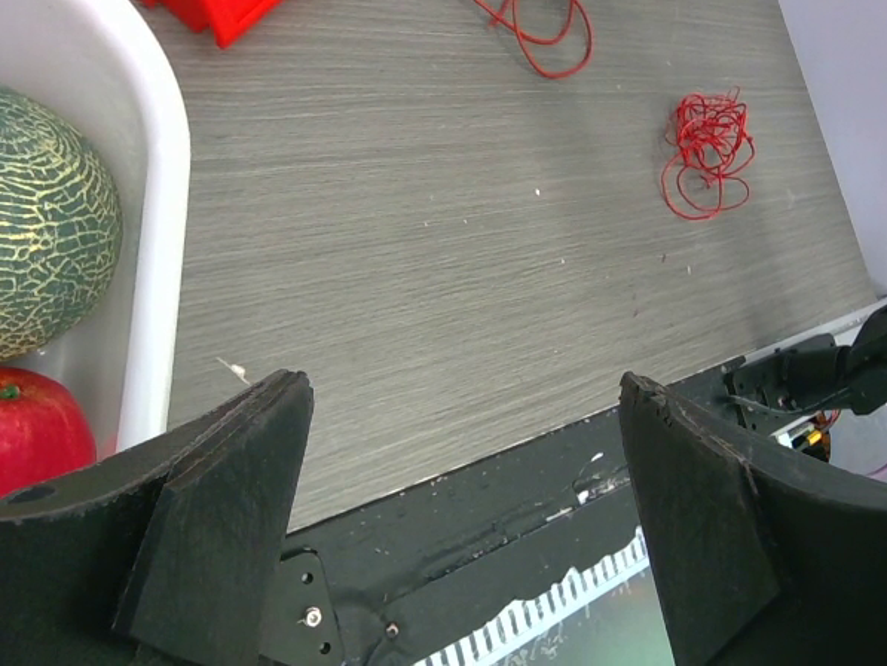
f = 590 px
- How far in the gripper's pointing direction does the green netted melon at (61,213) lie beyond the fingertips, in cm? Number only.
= 9.0
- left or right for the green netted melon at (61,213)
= left
